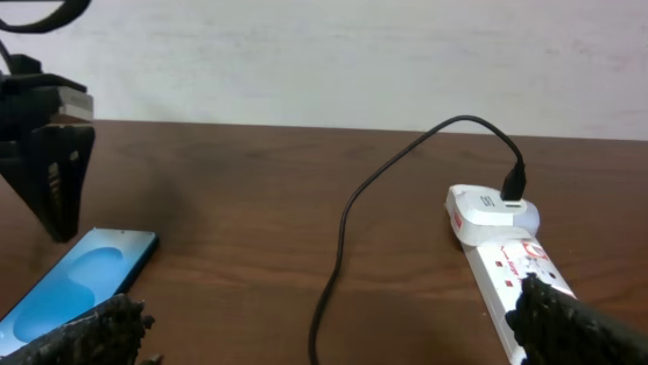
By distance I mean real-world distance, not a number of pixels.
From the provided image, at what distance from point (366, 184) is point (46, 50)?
1.798 ft

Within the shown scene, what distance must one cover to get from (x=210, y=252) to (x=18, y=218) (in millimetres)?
221

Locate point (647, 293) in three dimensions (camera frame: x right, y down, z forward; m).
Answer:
(0.284, 0.097, 0.334)

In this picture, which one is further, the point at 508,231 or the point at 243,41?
the point at 243,41

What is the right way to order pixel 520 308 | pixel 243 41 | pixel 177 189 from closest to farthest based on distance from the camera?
pixel 520 308 < pixel 177 189 < pixel 243 41

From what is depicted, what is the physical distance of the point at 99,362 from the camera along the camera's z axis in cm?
7.4

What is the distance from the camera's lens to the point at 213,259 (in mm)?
350

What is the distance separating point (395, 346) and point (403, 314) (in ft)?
0.107

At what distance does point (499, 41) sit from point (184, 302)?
527 millimetres

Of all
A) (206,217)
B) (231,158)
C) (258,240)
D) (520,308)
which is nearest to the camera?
(520,308)

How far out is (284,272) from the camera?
0.340 meters

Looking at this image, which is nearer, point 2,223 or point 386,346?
point 386,346

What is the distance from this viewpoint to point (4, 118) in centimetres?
20.8

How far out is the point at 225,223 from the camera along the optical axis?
39.8 cm

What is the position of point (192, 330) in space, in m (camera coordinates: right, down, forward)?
(-0.100, 0.113, 0.284)

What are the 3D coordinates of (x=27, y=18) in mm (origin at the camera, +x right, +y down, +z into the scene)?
(-451, -250, 563)

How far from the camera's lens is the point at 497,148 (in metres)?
0.576

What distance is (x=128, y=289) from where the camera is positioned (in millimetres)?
317

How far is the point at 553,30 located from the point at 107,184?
0.628 meters

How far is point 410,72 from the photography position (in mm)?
571

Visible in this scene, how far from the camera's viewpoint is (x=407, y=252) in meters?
0.369

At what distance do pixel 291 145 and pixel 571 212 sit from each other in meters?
0.368

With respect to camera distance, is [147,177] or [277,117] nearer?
[147,177]
